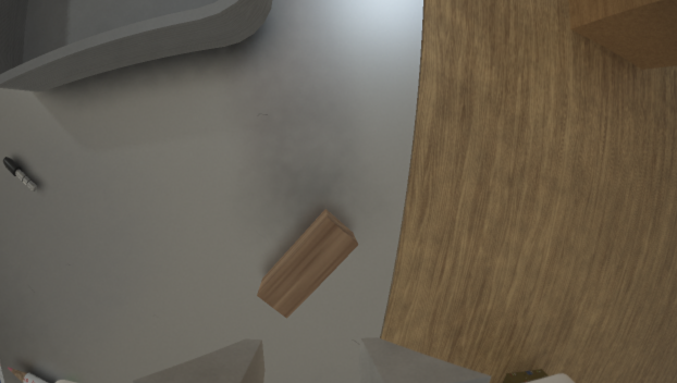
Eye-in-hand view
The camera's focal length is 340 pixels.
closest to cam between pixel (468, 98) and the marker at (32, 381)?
the marker at (32, 381)

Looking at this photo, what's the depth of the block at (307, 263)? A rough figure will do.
8 inches

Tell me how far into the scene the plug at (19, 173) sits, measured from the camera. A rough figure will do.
8 inches

